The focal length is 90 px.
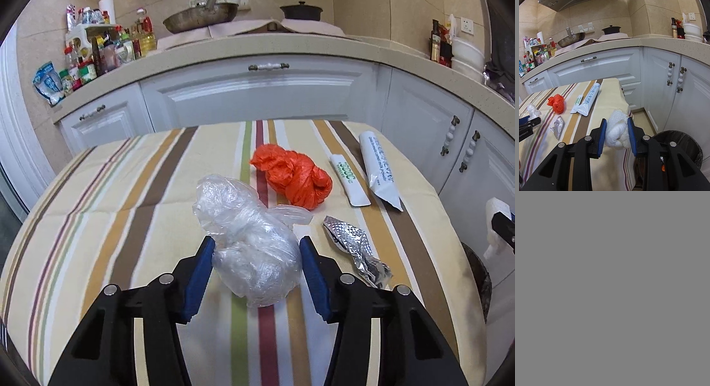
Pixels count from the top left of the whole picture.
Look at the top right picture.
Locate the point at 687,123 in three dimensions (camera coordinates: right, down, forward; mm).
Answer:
(328, 124, 288)

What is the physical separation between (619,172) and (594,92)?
22.9 centimetres

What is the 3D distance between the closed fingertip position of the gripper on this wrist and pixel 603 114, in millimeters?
100

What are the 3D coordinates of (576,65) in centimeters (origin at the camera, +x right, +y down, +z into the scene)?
(-29.5, -23.0, 62.3)

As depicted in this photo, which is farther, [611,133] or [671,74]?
[671,74]

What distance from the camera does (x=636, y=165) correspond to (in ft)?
0.812

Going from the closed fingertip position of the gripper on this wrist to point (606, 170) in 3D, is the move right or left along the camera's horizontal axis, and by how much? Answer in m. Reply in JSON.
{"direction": "left", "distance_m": 0.018}

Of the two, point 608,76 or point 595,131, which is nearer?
point 595,131

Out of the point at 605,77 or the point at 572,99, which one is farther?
the point at 605,77

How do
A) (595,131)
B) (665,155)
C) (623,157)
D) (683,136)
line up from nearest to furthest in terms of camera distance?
(665,155) < (595,131) < (623,157) < (683,136)

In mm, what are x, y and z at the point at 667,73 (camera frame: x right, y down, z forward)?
(273, -119, 403)

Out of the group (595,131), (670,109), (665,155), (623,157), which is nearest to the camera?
(665,155)

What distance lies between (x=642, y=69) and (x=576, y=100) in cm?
60.0

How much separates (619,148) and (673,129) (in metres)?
0.463

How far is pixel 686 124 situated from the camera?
0.296m

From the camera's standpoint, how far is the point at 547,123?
0.704ft

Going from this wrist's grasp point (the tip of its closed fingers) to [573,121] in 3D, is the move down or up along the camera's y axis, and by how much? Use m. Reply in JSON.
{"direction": "down", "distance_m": 0.027}

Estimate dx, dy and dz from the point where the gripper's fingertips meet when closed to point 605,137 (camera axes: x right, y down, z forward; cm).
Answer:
(-1.6, 1.3, -2.1)

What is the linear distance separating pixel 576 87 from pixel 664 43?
457 mm

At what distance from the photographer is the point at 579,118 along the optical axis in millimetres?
220

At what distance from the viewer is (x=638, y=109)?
964mm

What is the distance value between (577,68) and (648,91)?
1.970 ft

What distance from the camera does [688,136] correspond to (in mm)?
254

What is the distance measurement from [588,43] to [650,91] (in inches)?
24.44

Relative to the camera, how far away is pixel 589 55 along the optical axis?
0.594 meters

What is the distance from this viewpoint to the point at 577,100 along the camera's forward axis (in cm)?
28.4

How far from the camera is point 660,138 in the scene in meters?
0.322
